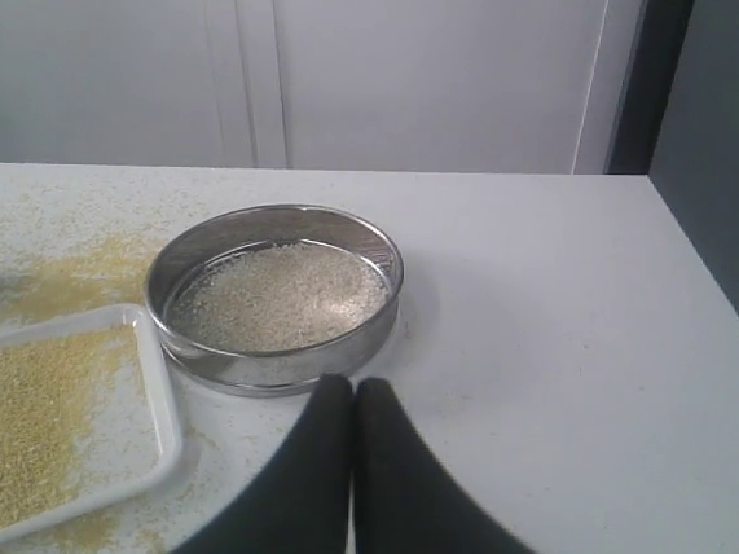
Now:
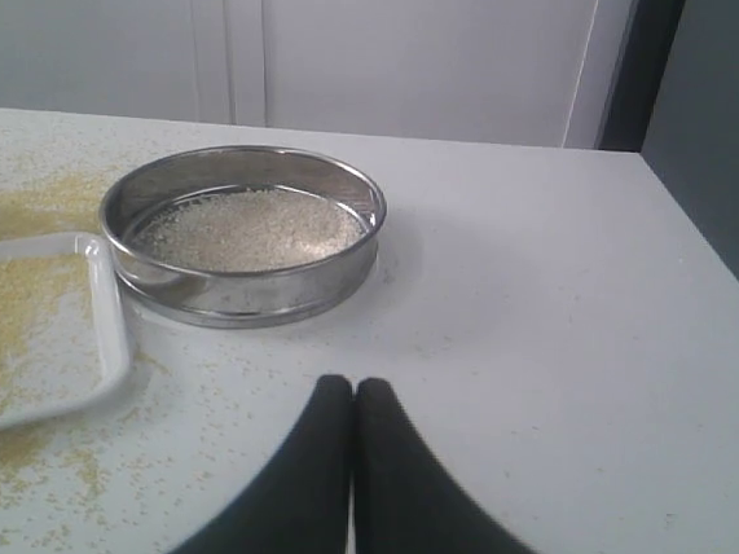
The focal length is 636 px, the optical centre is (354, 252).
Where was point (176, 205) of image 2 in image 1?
[210, 266]
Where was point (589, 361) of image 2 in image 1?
[597, 415]
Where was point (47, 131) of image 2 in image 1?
[84, 188]
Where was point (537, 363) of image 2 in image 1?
[549, 419]
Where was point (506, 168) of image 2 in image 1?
[518, 202]
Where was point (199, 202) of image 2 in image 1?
[231, 262]
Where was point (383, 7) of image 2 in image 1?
[393, 25]
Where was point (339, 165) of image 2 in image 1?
[358, 221]
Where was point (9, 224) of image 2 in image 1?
[61, 295]
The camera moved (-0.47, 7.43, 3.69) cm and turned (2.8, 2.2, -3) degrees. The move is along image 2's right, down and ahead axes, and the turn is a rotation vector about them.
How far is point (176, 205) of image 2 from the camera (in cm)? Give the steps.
In image 1: (210, 266)
Lens distortion: small
Without the rotation = (210, 266) rotated by (-2.8, -2.2, 3) degrees = (182, 289)
Disparity in y = 289 - 205 = 84 px
Pixels from centre = 289 - 252 = 37 px
Depth = (focal length · move down - pixels from centre · move ahead) / disparity = (636 · 7.43 - 37 · 3.69) / 84 = (4725.48 - 136.53) / 84 = 4588.95 / 84 = 54.6 cm
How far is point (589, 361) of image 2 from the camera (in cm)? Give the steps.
In image 1: (597, 415)
Lens distortion: small
Without the rotation = (597, 415) rotated by (-2.8, -2.2, 3) degrees = (563, 458)
Disparity in y = 458 - 361 = 97 px
Pixels from centre = 458 - 252 = 206 px
Depth = (focal length · move down - pixels from centre · move ahead) / disparity = (636 · 7.43 - 206 · 3.69) / 97 = (4725.48 - 760.14) / 97 = 3965.34 / 97 = 40.9 cm
